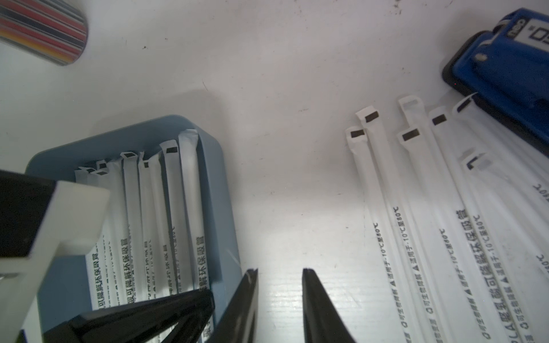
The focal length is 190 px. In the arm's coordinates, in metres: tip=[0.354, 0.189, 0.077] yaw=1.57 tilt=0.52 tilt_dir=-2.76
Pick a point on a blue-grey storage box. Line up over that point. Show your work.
Blue-grey storage box: pixel (63, 293)
Spot straight below the gripper: (292, 237)
Error right in the picture ≈ -0.218 m
Error up in the picture ≈ -0.060 m
Picture right, in the arm's axes = (cos(yaw), sin(yaw)) = (cos(1.57), sin(1.57)) = (0.001, 1.000)
Picture up, in the arm's axes = (-sin(yaw), cos(yaw)) = (-1.000, 0.001)
Move = error right × picture right + error up × picture up = -0.218 × (0.001, 1.000) + (-0.060) × (-1.000, 0.001) = (0.060, -0.218) m
Goal = tip + move = (0.354, 0.189) + (0.060, -0.218) = (0.414, -0.029) m
Distance to move = √(0.060² + (-0.218)²) = 0.226 m
Lined up to begin with (within 0.02 m)? 0.226 ≥ 0.02, so no
